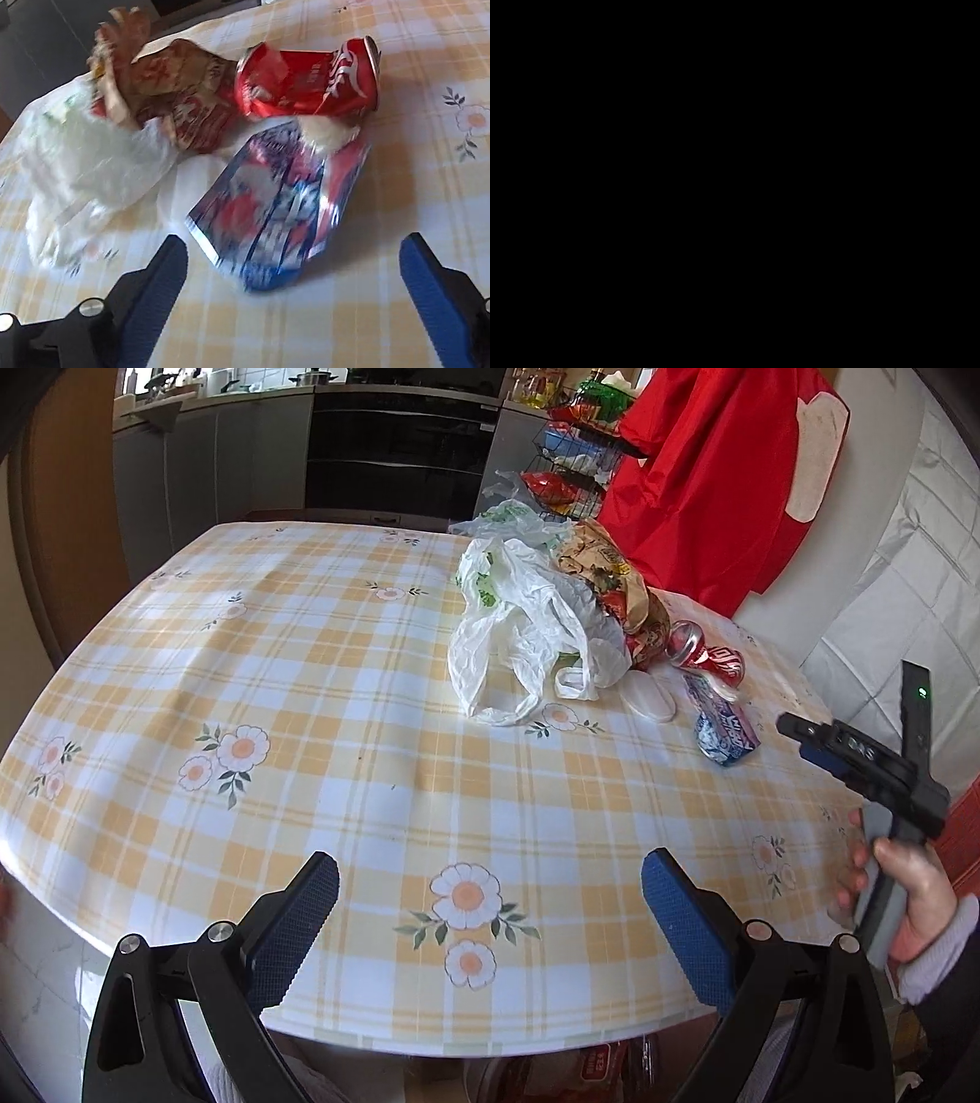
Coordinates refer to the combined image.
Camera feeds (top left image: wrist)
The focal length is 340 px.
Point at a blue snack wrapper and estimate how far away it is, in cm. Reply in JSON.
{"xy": [280, 204], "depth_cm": 19.3}
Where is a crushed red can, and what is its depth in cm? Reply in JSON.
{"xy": [311, 83], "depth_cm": 22.7}
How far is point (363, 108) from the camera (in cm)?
21.3
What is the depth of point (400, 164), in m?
0.212
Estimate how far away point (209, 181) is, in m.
0.246
